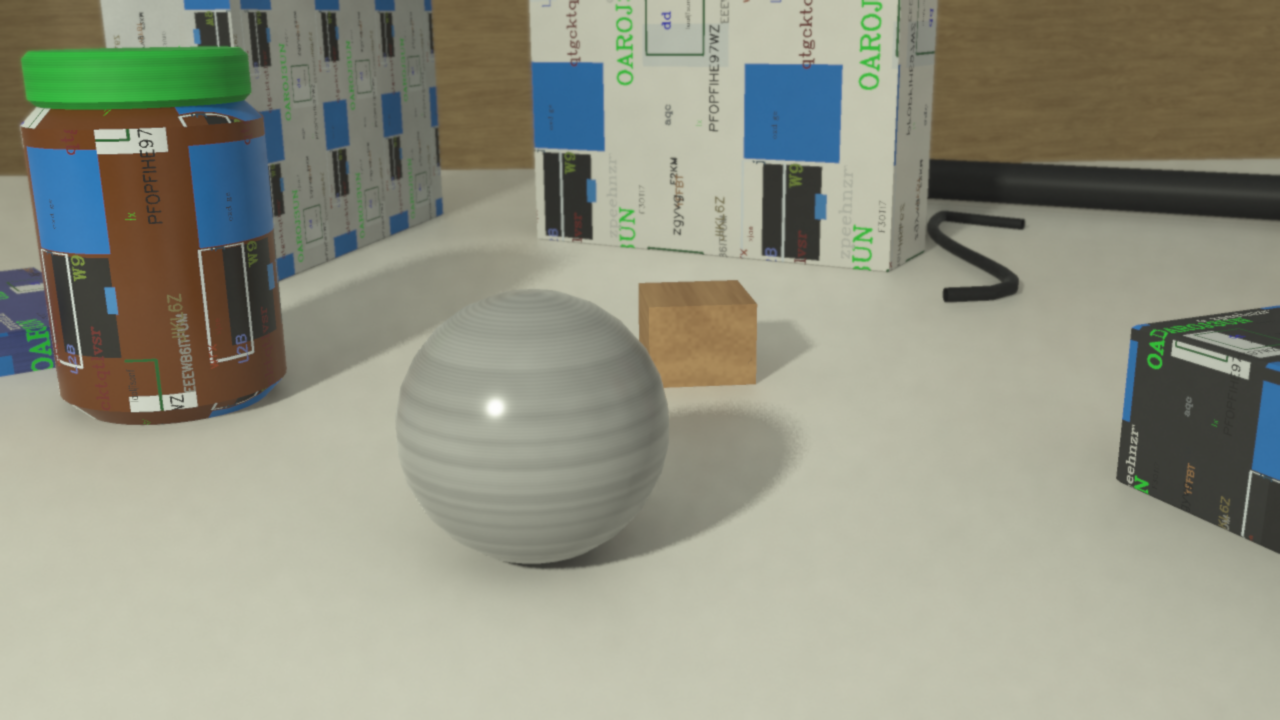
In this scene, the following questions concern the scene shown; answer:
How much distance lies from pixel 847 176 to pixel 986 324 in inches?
4.74

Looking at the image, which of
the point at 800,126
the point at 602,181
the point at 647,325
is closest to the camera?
the point at 647,325

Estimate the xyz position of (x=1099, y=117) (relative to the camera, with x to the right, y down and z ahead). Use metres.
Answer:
(1.626, -0.858, 4.290)

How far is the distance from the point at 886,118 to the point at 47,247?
1.120 feet

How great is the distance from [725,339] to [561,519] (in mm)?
154

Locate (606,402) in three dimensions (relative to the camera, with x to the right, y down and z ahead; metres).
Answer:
(-0.006, 0.008, 0.234)

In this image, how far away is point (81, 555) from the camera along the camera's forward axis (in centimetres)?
26.5

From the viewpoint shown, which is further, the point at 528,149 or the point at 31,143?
the point at 528,149

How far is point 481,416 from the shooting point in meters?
0.23

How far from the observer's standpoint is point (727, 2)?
554 millimetres

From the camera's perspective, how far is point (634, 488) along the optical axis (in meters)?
0.24

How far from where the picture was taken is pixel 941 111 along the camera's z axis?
4.03 meters

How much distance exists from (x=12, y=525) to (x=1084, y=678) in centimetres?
23.5

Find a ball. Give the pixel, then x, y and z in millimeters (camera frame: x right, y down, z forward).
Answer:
(532, 426), at (-20, 13, 228)

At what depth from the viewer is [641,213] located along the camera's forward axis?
0.60m

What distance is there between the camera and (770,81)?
55.3 cm

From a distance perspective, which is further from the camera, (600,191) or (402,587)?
(600,191)

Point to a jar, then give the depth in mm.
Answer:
(154,231), 331 mm

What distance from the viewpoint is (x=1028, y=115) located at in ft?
13.69
